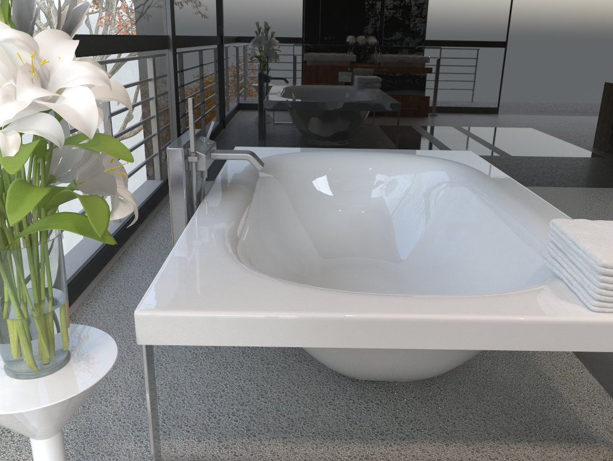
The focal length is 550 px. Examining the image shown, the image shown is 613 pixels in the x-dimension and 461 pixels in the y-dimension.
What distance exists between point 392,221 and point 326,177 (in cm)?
41

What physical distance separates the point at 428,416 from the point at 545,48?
330cm

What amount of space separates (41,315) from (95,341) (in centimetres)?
19

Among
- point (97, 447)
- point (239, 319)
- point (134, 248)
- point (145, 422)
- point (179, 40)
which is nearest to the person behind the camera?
point (239, 319)

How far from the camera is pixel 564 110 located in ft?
13.7

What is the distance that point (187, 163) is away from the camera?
2.01 m

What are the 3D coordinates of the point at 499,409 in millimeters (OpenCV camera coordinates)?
(602, 558, 1731)

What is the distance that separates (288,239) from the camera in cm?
263

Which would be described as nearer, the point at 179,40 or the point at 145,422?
the point at 145,422

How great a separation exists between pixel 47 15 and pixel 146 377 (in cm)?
1089

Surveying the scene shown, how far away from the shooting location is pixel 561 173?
4334 mm

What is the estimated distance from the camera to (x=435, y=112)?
4170 mm

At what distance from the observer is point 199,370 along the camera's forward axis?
1.89 m

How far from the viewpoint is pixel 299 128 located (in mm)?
4201

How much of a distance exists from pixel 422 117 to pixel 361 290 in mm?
2158

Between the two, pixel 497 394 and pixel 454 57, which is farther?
pixel 454 57

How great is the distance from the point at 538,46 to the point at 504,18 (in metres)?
0.33

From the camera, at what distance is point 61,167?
1.02 metres

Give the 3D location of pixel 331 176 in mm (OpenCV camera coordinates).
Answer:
(135, -286, 2913)

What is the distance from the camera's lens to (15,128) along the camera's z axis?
83 cm

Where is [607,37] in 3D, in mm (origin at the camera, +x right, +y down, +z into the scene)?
(2188, -1402, 4000)

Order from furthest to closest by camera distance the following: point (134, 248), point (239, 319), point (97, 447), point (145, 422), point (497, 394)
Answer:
point (134, 248) → point (497, 394) → point (145, 422) → point (97, 447) → point (239, 319)
